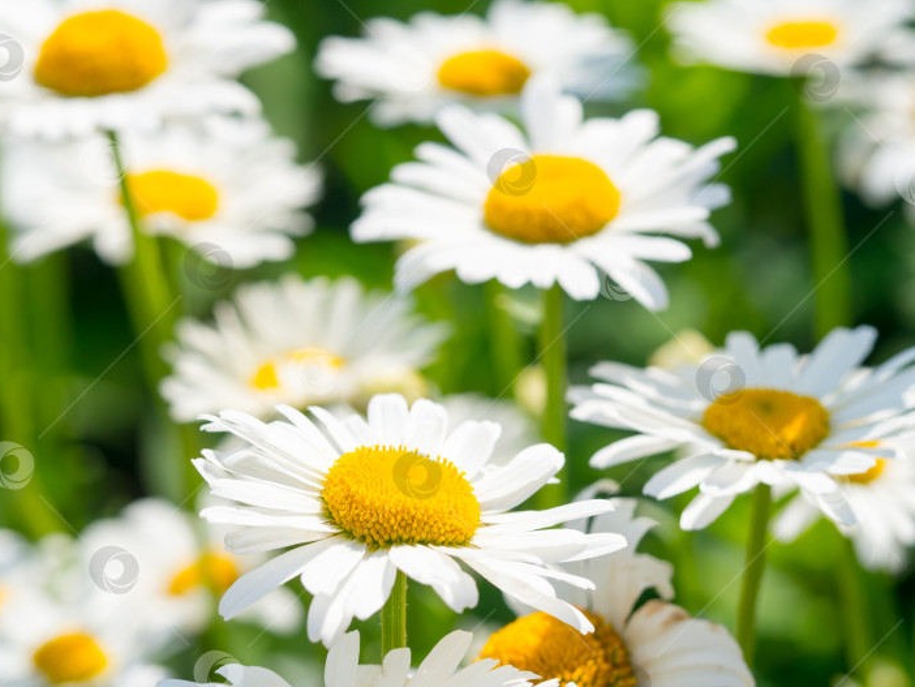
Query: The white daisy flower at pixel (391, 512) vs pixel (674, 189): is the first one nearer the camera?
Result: yep
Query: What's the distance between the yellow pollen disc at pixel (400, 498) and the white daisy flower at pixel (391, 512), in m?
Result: 0.002 metres
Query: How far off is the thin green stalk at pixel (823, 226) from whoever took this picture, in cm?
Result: 34.5 centimetres
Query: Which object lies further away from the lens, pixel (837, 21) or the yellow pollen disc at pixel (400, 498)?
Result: pixel (837, 21)
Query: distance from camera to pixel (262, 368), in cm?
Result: 34.2 centimetres
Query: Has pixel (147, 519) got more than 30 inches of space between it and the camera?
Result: nope
